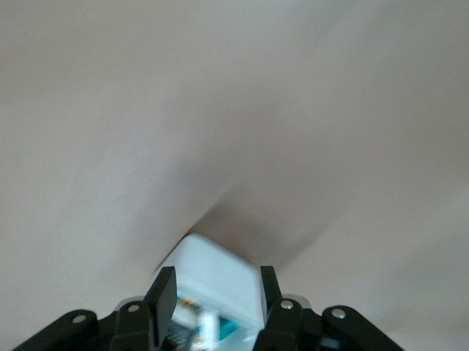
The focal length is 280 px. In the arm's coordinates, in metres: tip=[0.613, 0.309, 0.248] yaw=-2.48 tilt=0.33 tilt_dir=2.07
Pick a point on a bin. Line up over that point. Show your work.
Bin: pixel (219, 278)
Going straight down, the gripper lands at: (235, 143)
Gap right in the image ≈ -0.025 m
Gap up in the image ≈ -0.188 m
Image right, in the arm's axes = (cos(yaw), sin(yaw)) = (cos(-2.48), sin(-2.48)) = (-0.789, -0.614)
Image up, in the arm's axes = (-sin(yaw), cos(yaw)) = (0.614, -0.789)
Move = gap right · image right + gap up · image up = -0.025 · (-0.789, -0.614) + (-0.188) · (0.614, -0.789) = (-0.096, 0.164) m
Target = tip + move = (0.613, 0.309) + (-0.096, 0.164) = (0.517, 0.473) m
Distance to move = √((-0.096)² + 0.164²) = 0.190 m
Already lined up (within 0.02 m)? 0.190 ≥ 0.02, so no
